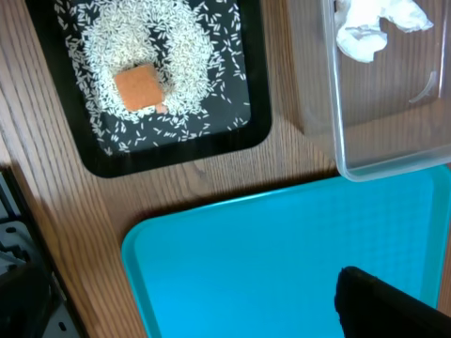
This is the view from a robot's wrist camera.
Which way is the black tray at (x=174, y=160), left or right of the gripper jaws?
Left.
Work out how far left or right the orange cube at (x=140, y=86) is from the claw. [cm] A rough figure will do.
Left by 5 cm.
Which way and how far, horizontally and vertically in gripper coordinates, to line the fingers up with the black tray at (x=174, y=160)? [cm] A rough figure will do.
Left by 2 cm, then down by 6 cm.
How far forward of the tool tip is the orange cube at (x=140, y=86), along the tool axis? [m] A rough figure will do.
0.22 m.
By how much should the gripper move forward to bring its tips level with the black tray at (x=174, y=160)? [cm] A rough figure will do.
22 cm.
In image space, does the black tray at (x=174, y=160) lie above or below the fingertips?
Above.
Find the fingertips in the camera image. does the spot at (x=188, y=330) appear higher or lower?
Lower.
